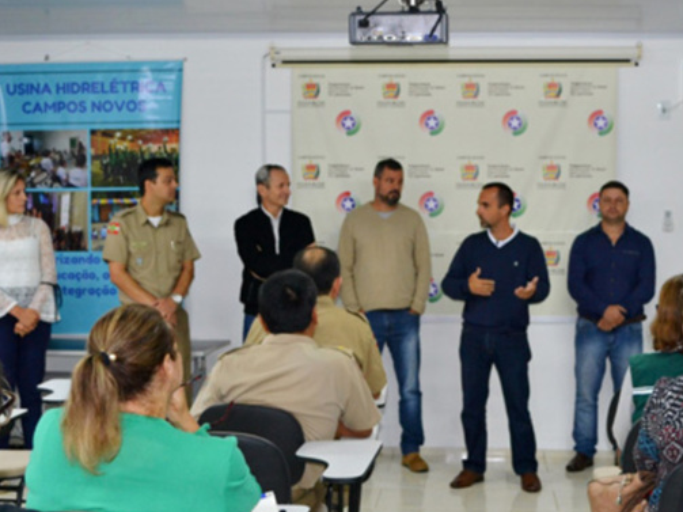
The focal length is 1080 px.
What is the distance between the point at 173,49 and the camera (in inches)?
285

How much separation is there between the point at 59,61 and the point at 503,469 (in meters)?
3.90

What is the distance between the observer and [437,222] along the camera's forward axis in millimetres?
7014

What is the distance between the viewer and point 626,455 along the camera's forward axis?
3.45 metres

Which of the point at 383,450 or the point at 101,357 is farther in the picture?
the point at 383,450

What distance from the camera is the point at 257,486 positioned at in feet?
7.45

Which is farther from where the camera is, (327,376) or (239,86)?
(239,86)

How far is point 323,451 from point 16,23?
4668mm

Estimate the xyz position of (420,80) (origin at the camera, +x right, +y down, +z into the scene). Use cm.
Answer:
(51, -113, 698)

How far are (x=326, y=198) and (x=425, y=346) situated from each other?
1.16 metres

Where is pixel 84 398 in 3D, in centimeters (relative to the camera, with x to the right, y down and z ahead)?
(-51, 29, 220)

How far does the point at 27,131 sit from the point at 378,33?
3.66m

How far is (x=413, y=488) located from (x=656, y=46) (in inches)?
127

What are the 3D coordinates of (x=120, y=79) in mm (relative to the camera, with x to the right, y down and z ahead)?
(-1441, -1153, 7231)

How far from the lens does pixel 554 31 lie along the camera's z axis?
689cm

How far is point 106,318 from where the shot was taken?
240 centimetres

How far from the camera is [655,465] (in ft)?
8.99

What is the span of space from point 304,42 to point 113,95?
1.30 m

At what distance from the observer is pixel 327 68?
7.05 m

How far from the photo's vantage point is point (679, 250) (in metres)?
6.85

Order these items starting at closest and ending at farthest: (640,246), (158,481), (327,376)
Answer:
(158,481) < (327,376) < (640,246)

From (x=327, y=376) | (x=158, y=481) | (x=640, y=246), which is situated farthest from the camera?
(x=640, y=246)
